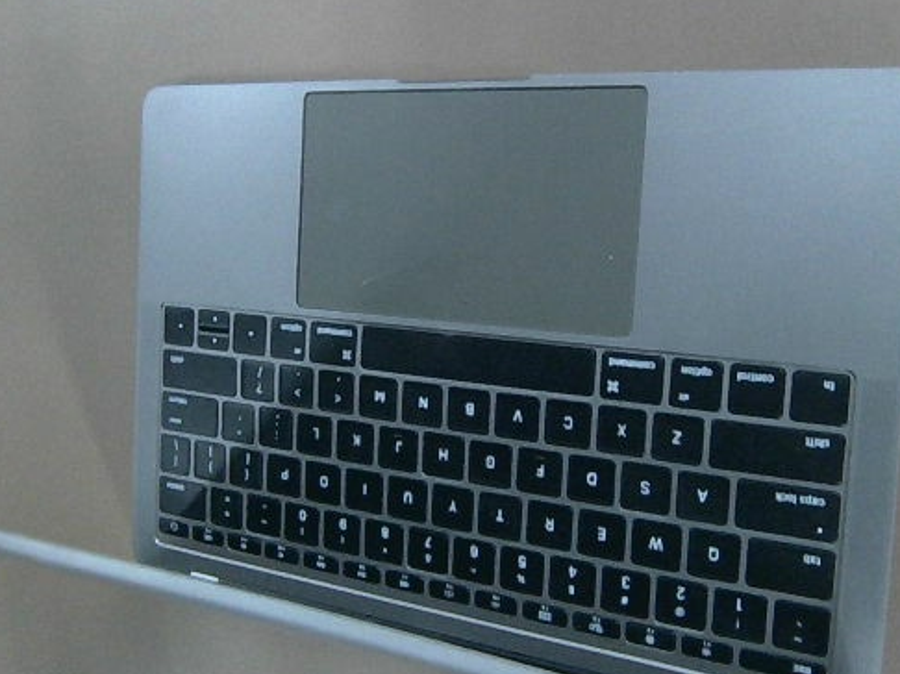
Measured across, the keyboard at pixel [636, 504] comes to 10.6 cm.
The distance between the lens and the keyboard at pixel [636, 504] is 29.4 cm.
